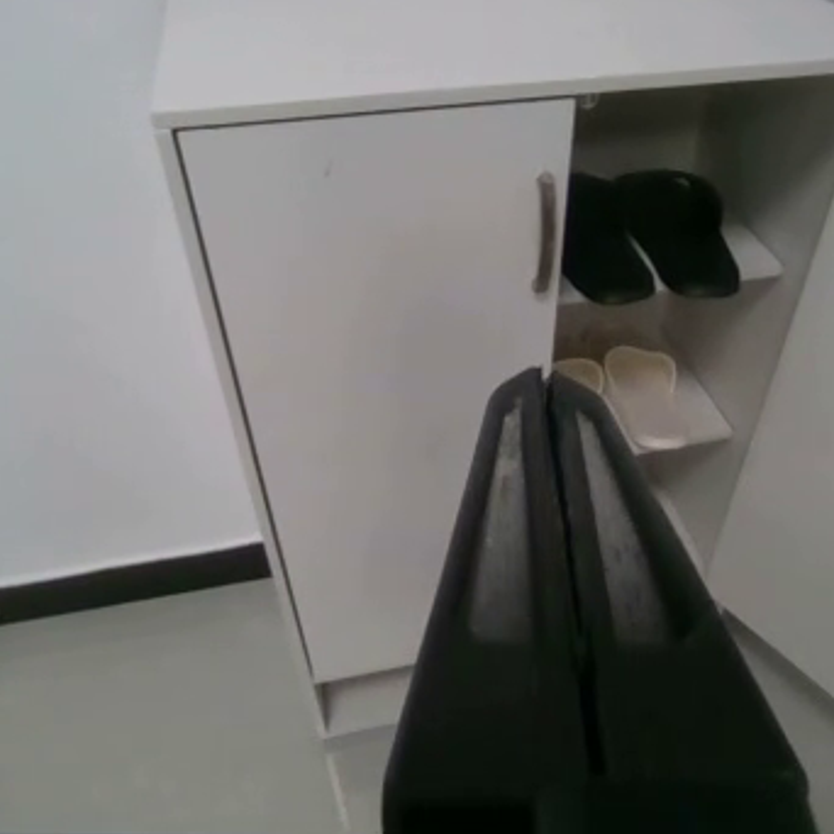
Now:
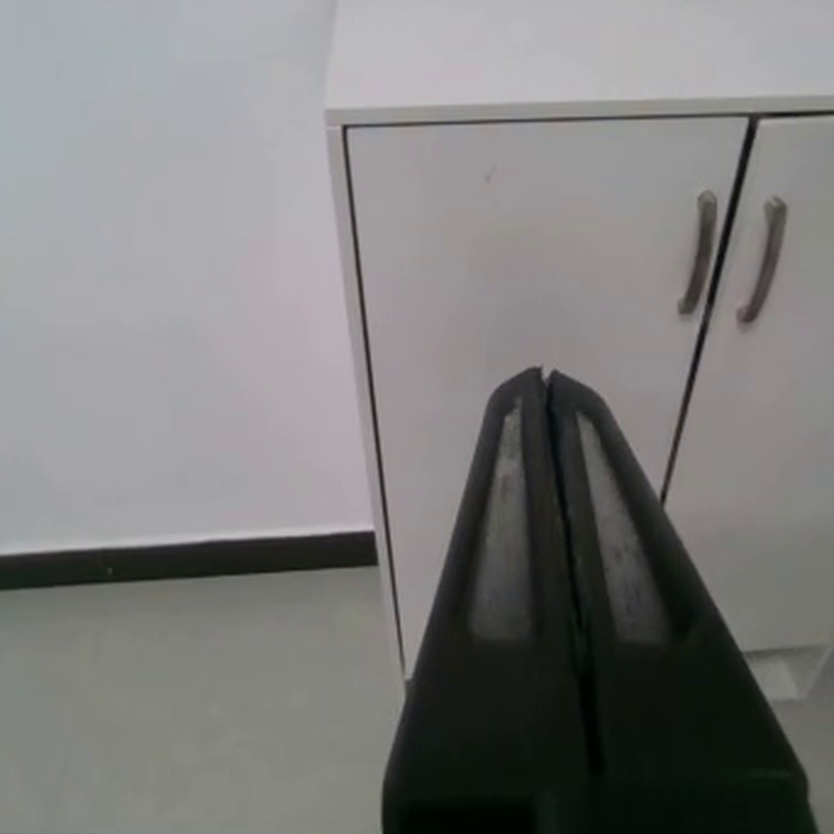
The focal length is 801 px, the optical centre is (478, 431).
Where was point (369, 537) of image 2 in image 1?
[259, 549]
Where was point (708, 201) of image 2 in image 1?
[546, 182]
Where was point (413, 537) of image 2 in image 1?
[302, 540]
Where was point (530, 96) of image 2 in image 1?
[359, 90]
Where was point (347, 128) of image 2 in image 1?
[177, 131]
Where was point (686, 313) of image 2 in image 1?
[541, 292]
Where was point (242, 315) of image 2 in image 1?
[108, 334]
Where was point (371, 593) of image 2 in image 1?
[272, 607]
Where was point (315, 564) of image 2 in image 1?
[217, 582]
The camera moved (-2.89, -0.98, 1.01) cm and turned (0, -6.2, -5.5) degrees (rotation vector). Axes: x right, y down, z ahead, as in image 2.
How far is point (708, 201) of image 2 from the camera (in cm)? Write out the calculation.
In image 1: (546, 182)
Lens distortion: small
Corrected for the turn = (546, 182) rotated by (0, 6.2, 5.5) degrees = (658, 190)
Disparity in x = 658 − 708 = -50 px
Pixels from centre = 658 − 478 = 180 px
Depth = (focal length × move right − pixels from centre × move ahead) ÷ disparity = (801 × (-2.89) − 180 × 1.01) ÷ (-50) = (-2314.89 − 181.8) ÷ (-50) = -2496.69 ÷ (-50) = 49.9 cm
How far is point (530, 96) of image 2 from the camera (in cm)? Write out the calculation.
In image 1: (359, 90)
Lens distortion: small
Corrected for the turn = (359, 90) rotated by (0, 6.2, 5.5) degrees = (479, 87)
Disparity in x = 479 − 530 = -51 px
Pixels from centre = 479 − 478 = 1 px
Depth = (focal length × move right − pixels from centre × move ahead) ÷ disparity = (801 × (-2.89) − 1 × 1.01) ÷ (-51) = (-2314.89 − 1.01) ÷ (-51) = -2315.9 ÷ (-51) = 45.4 cm
